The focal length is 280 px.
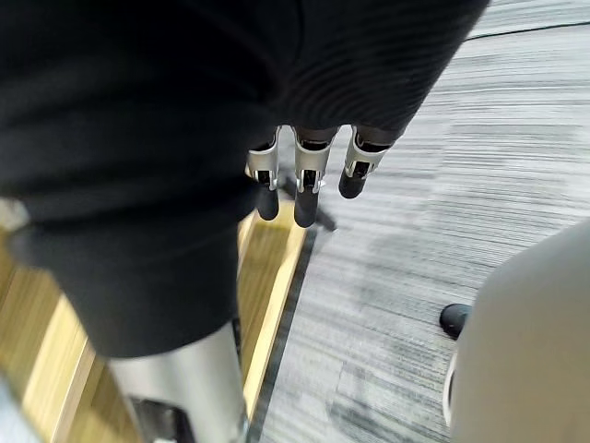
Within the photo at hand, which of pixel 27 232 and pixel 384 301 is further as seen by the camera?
pixel 384 301

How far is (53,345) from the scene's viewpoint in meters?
0.291

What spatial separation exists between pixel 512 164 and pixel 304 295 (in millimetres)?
487

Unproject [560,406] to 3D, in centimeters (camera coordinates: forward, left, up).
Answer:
(12.3, -12.5, -7.9)

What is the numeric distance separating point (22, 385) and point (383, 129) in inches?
17.26

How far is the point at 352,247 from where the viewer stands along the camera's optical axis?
0.623 metres

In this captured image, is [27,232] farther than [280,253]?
No

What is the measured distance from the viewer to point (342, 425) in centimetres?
53.7

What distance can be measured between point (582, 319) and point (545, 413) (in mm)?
48

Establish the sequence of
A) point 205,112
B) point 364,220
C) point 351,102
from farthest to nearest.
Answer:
point 364,220 > point 351,102 > point 205,112

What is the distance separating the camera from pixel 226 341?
0.060m

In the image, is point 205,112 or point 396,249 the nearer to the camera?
point 205,112

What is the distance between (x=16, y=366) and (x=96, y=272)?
1.404 ft

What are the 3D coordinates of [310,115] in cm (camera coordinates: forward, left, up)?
(7.4, -0.6, 3.1)

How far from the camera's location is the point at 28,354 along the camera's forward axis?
31.3 centimetres

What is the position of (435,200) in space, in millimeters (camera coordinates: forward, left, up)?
(565, -301, 66)

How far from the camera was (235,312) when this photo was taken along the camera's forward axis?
0.214 feet

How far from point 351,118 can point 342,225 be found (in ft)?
1.896

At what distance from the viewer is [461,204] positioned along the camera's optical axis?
1.775 ft

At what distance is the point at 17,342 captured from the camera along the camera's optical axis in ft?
1.093

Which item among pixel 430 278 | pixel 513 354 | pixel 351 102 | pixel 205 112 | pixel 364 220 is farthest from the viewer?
pixel 364 220

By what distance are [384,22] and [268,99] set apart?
0.93 inches

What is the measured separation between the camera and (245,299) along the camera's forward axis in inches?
23.66
